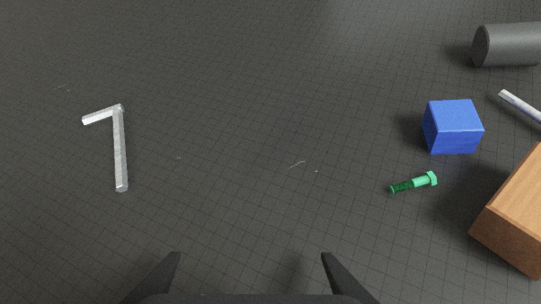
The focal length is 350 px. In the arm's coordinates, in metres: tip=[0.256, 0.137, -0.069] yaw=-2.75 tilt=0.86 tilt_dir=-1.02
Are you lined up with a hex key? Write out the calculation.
Hex key: at (117, 141)
Spot straight below the gripper: (260, 273)
Offset right in the picture ≈ -0.104 m
Offset up in the picture ≈ 0.094 m
Picture right, in the arm's axes = (cos(yaw), sin(yaw)) = (cos(-2.75), sin(-2.75)) = (-0.924, -0.382)
Picture up, in the arm's axes = (-sin(yaw), cos(yaw)) = (0.382, -0.924)
Move = offset right × picture right + offset up × picture up = -0.104 × (-0.924, -0.382) + 0.094 × (0.382, -0.924) = (0.132, -0.047) m
Target = tip + move = (0.256, 0.137) + (0.132, -0.047) = (0.388, 0.090) m
Distance to move = √(0.132² + (-0.047)²) = 0.140 m
Lined up (within 0.02 m)? 0.140 ≥ 0.02, so no
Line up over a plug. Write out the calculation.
Plug: at (507, 45)
Spot straight below the gripper: (260, 273)
Offset right in the picture ≈ 0.170 m
Offset up in the picture ≈ 0.126 m
Picture right, in the arm's axes = (cos(yaw), sin(yaw)) = (cos(-2.75), sin(-2.75)) = (-0.924, -0.382)
Picture up, in the arm's axes = (-sin(yaw), cos(yaw)) = (0.382, -0.924)
Move = offset right × picture right + offset up × picture up = 0.170 × (-0.924, -0.382) + 0.126 × (0.382, -0.924) = (-0.109, -0.181) m
Target = tip + move = (0.256, 0.137) + (-0.109, -0.181) = (0.147, -0.044) m
Distance to move = √((-0.109)² + (-0.181)²) = 0.211 m
Already lined up (within 0.02 m)? 0.211 ≥ 0.02, so no
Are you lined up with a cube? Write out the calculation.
Cube: at (451, 127)
Spot straight below the gripper: (260, 273)
Offset right in the picture ≈ 0.113 m
Offset up in the picture ≈ 0.065 m
Picture right, in the arm's axes = (cos(yaw), sin(yaw)) = (cos(-2.75), sin(-2.75)) = (-0.924, -0.382)
Picture up, in the arm's axes = (-sin(yaw), cos(yaw)) = (0.382, -0.924)
Move = offset right × picture right + offset up × picture up = 0.113 × (-0.924, -0.382) + 0.065 × (0.382, -0.924) = (-0.080, -0.103) m
Target = tip + move = (0.256, 0.137) + (-0.080, -0.103) = (0.176, 0.034) m
Distance to move = √((-0.080)² + (-0.103)²) = 0.130 m
Lined up (within 0.02 m)? 0.130 ≥ 0.02, so no
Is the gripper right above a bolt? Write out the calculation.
Bolt: at (414, 183)
Spot straight below the gripper: (260, 273)
Offset right in the picture ≈ 0.090 m
Offset up in the picture ≈ 0.042 m
Picture right, in the arm's axes = (cos(yaw), sin(yaw)) = (cos(-2.75), sin(-2.75)) = (-0.924, -0.382)
Picture up, in the arm's axes = (-sin(yaw), cos(yaw)) = (0.382, -0.924)
Move = offset right × picture right + offset up × picture up = 0.090 × (-0.924, -0.382) + 0.042 × (0.382, -0.924) = (-0.067, -0.073) m
Target = tip + move = (0.256, 0.137) + (-0.067, -0.073) = (0.189, 0.064) m
Distance to move = √((-0.067)² + (-0.073)²) = 0.099 m
Lined up (within 0.02 m)? 0.099 ≥ 0.02, so no
